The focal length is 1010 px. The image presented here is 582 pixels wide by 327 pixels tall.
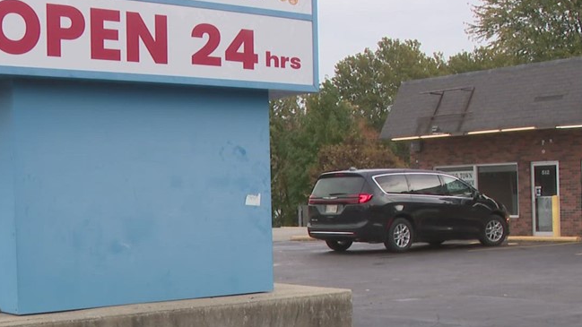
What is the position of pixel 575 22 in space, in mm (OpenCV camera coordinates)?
(15518, -7685, 54395)

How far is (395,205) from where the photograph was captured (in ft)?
70.0

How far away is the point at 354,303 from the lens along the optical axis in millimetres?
12321

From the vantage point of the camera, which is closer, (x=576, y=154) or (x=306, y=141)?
(x=576, y=154)

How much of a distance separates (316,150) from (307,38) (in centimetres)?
6023

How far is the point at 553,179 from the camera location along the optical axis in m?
26.9

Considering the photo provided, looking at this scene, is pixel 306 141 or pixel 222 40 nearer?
pixel 222 40

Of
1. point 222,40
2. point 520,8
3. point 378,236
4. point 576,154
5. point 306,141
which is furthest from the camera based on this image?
point 306,141

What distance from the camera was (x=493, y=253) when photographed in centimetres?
2039

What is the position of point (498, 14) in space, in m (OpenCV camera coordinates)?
(11.57, -8.32, 55.83)

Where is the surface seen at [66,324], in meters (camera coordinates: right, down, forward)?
(-1.22, 0.88, 5.55)

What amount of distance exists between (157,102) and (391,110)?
25.4 meters

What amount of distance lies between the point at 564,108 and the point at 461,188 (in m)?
5.05

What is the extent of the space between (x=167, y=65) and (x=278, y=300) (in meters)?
1.62

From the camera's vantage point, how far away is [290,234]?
32354 mm

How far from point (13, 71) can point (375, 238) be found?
636 inches

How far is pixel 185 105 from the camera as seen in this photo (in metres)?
6.34

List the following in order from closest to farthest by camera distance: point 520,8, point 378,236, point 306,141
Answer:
point 378,236
point 520,8
point 306,141

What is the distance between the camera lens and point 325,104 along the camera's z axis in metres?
67.4

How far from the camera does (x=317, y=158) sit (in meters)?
61.9

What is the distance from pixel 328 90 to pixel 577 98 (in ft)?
145

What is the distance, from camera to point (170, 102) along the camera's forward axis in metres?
6.29

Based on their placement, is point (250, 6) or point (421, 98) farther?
point (421, 98)
